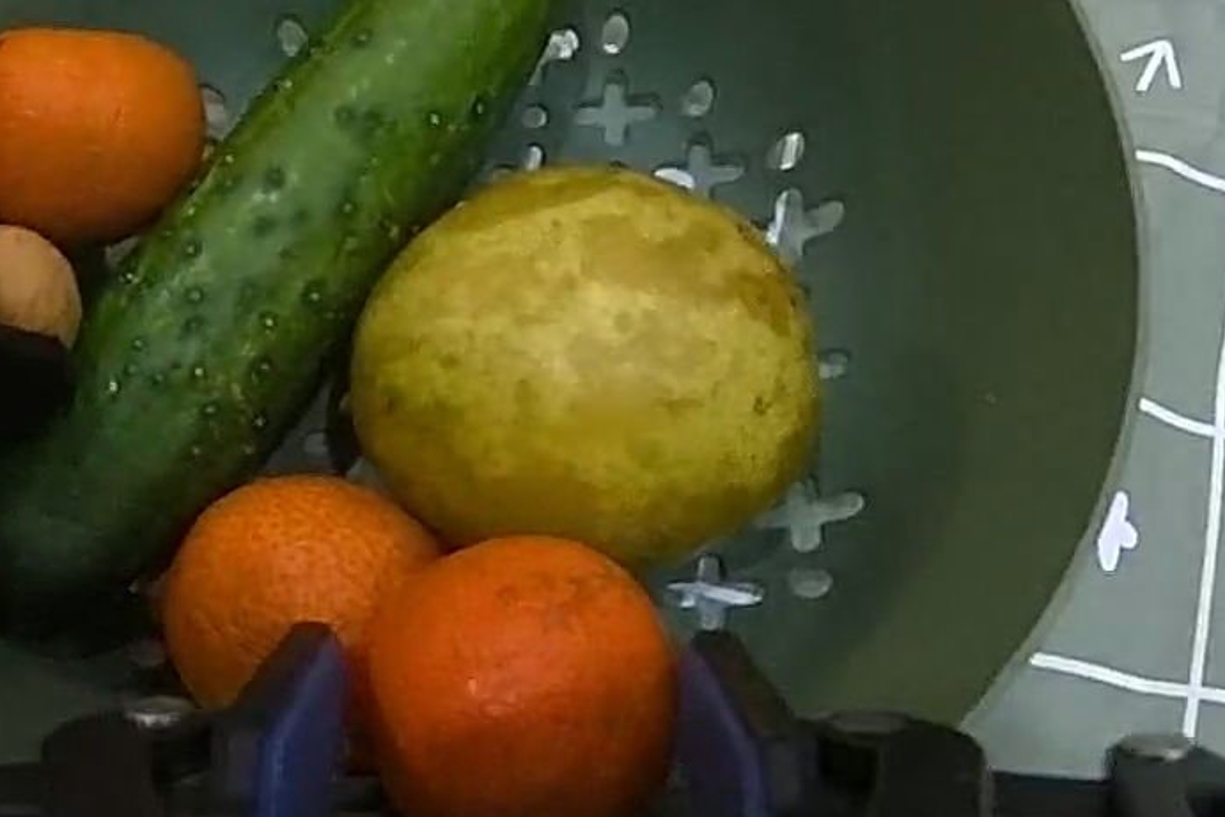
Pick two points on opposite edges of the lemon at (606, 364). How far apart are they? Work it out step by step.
Real size ≈ 6.7 cm
Edges: (356, 331), (817, 392)
Size in the image = sqrt((817 - 356)^2 + (392 - 331)^2) = 465 px
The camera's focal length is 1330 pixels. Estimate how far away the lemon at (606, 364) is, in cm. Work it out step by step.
Distance = focal length * real size / size in the image = 1330 * 6.7 / 465 = 19.2 cm
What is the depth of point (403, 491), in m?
0.190
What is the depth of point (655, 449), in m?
0.176
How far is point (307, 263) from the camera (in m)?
0.198
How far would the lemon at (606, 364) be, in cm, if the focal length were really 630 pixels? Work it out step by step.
Distance = focal length * real size / size in the image = 630 * 6.7 / 465 = 9.1 cm
